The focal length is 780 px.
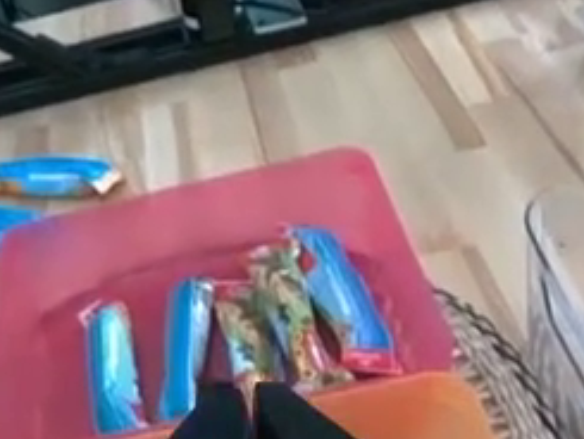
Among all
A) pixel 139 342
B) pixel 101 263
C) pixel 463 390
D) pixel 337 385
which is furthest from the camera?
pixel 101 263

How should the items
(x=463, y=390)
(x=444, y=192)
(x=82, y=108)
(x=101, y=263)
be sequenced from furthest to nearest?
(x=82, y=108)
(x=444, y=192)
(x=101, y=263)
(x=463, y=390)

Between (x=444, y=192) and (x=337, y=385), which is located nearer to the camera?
(x=337, y=385)

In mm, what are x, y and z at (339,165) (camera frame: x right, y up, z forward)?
(29, 34, 524)

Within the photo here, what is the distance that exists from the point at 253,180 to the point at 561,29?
355 millimetres

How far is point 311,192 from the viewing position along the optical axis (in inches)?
21.06

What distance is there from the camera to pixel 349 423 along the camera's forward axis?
39.4cm

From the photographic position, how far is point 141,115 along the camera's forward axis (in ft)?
2.339

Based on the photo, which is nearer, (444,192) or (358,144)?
(444,192)

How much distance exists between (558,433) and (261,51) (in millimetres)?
461

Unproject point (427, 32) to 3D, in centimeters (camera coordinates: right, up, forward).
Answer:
(12.0, 16.9, 74.8)

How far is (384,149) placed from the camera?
0.635m

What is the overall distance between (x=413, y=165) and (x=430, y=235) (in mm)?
76

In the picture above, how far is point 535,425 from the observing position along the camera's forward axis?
0.437m

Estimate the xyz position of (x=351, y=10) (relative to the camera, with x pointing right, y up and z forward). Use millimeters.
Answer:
(53, 194, 763)

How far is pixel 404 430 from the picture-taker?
407 millimetres

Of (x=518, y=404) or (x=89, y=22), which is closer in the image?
(x=518, y=404)

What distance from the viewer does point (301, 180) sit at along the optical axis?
527 mm

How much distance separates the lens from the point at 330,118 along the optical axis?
674mm

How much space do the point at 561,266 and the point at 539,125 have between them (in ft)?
0.485

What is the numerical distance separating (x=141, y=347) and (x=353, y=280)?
0.469ft

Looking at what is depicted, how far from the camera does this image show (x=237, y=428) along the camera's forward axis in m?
0.086

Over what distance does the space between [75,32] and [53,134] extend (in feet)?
0.546
